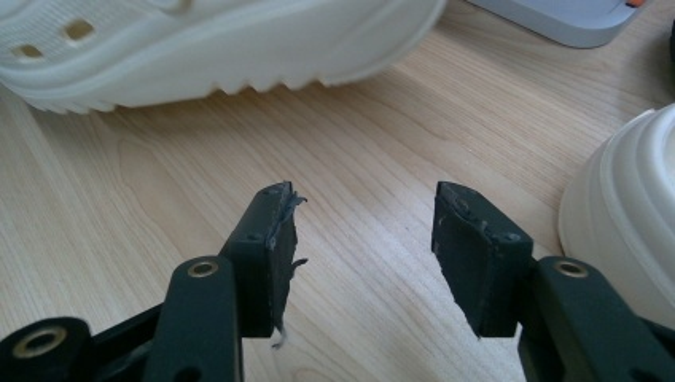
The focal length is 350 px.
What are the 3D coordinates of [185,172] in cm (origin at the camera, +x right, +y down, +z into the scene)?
(-8.6, -1.0, 19.6)

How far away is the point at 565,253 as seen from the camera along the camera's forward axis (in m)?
0.145

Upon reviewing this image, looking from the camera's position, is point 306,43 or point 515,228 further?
point 306,43

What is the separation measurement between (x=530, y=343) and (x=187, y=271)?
6.9 cm

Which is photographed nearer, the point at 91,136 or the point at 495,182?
the point at 495,182

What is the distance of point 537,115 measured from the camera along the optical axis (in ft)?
0.597

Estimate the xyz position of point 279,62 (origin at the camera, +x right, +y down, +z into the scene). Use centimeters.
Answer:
(-2.7, -6.1, 16.5)

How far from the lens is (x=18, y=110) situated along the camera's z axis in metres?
0.241

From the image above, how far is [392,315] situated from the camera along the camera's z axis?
146 mm

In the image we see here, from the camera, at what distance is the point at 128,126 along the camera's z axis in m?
0.219

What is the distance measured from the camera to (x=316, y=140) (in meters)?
0.193

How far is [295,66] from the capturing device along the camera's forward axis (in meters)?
0.166

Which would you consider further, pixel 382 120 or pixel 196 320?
pixel 382 120

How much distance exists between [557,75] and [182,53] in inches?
7.78

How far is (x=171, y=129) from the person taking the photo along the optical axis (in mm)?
213

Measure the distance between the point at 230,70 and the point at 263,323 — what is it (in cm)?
13.3

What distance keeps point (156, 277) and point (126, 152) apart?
0.286ft
